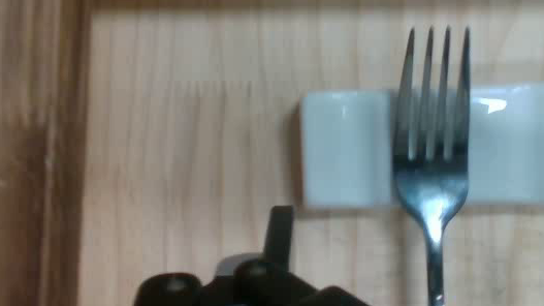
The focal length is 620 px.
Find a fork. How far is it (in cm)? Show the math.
Pixel: (430, 142)
Endpoints: (393, 174), (466, 176)
Size in the image = √((466 − 393)² + (176 − 174)²) = 73 px
Real size ≈ 2.6 cm
Distance from the camera = focal length × real size / size in the image = 620 × 2.6 / 73 = 22.1 cm
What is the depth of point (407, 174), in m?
0.228
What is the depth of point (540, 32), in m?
0.251
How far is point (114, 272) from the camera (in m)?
0.249
